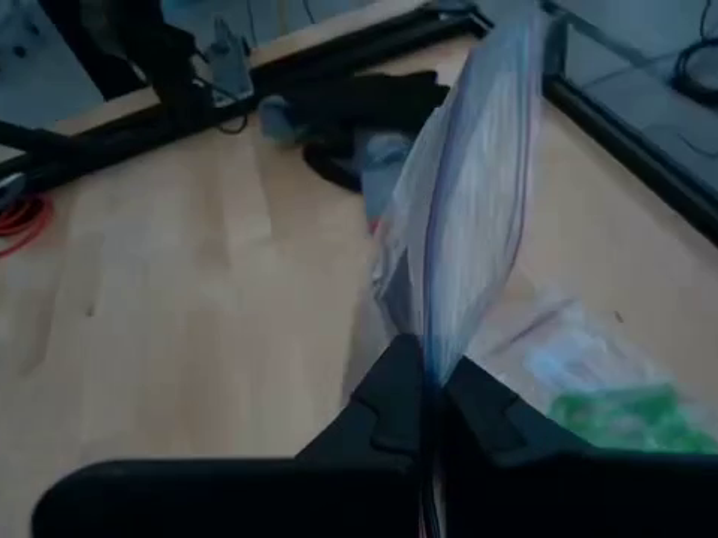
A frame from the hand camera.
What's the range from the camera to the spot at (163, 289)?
about 43.7 cm

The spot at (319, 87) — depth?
about 51.2 cm

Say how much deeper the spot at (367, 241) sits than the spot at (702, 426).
about 15.4 cm

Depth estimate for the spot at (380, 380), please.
about 7.8 cm

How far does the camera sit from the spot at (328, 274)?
about 40.1 cm

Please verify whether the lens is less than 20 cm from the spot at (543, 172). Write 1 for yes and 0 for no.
0

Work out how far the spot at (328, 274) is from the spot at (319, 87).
about 22.5 cm

